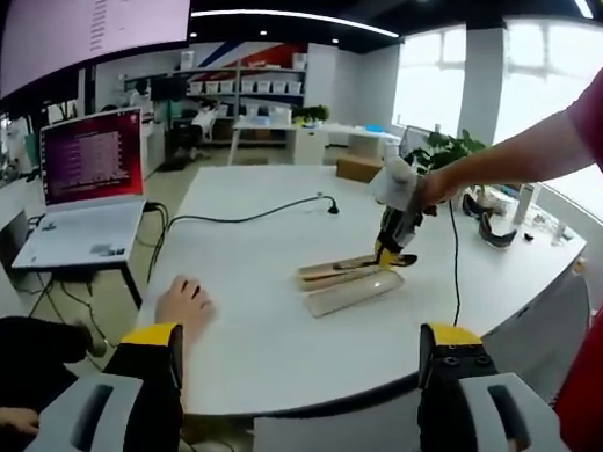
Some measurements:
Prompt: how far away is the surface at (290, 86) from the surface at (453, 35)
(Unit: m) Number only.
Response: 3.863

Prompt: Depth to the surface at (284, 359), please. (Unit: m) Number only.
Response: 0.354

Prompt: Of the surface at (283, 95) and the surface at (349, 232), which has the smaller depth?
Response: surface at (349, 232)

